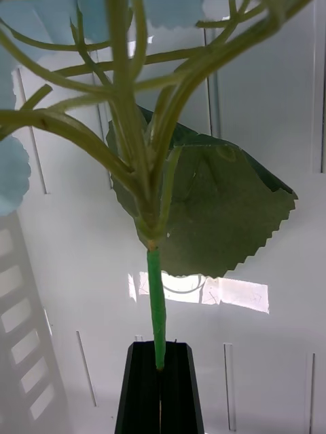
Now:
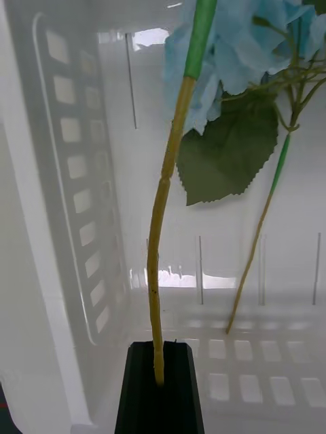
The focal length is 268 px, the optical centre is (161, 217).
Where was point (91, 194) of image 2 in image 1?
out of view
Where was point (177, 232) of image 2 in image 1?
[113, 328]
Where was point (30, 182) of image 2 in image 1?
out of view
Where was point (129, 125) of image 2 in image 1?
[37, 190]
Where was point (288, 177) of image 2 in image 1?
[263, 269]
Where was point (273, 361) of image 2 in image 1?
out of view
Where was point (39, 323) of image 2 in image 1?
out of view
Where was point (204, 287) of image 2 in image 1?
hidden
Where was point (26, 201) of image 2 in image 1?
out of view
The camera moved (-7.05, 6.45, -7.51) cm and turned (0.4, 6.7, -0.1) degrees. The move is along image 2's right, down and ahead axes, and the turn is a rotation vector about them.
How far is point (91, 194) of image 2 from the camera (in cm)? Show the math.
Same point in image 1: out of view, so can't triangulate
Depth by eye ≈ 20.8 cm
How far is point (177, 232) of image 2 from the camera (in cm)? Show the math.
Same point in image 1: (113, 328)
Lens distortion: small
Without the rotation = (113, 328) rotated by (-0.4, -6.7, 0.1) degrees = (79, 333)
Parallax in y = 333 - 232 = 101 px
Pixels from centre = 333 - 217 = 116 px
Depth = (focal length * move down - pixels from centre * move ahead) / parallax = (268 * 6.45 - 116 * (-7.51)) / 101 = (1728.6 - (-871.16)) / 101 = 2599.76 / 101 = 25.7 cm
